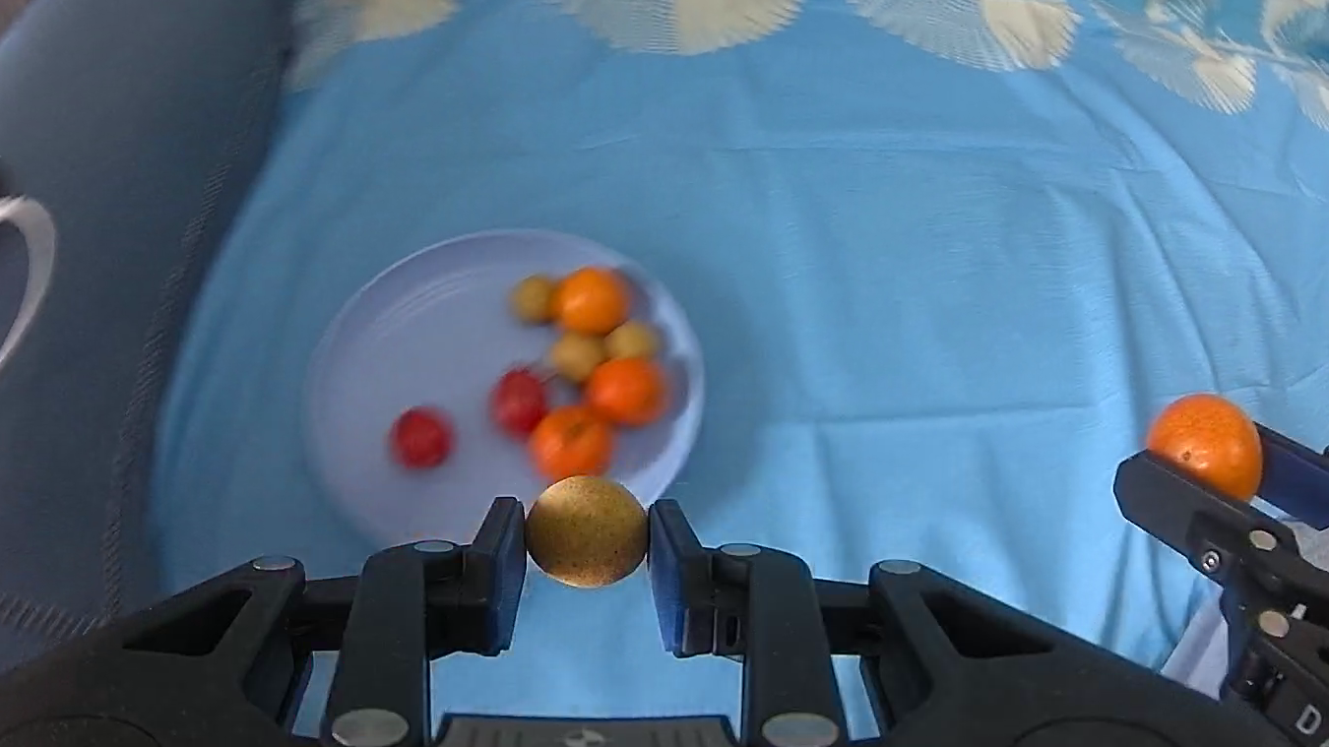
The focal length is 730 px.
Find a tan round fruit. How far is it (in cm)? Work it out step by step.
Position in the image: (586, 523)
Endpoints: (587, 476), (587, 587)
Apparent size = 587 - 476 = 111 px
Physical size ≈ 2.1 cm
Distance from the camera = focal length · physical size / apparent size = 730 · 2.1 / 111 = 13.8 cm
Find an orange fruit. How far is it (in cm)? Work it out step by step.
Position in the image: (623, 389)
Endpoints: (585, 392), (665, 392)
Apparent size = 665 - 585 = 80 px
Physical size ≈ 3.8 cm
Distance from the camera = focal length · physical size / apparent size = 730 · 3.8 / 80 = 34.7 cm
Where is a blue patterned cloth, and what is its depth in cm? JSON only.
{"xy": [980, 212], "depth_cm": 44.8}
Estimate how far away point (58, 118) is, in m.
0.313
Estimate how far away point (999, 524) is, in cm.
32.8
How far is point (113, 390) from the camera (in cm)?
31.8
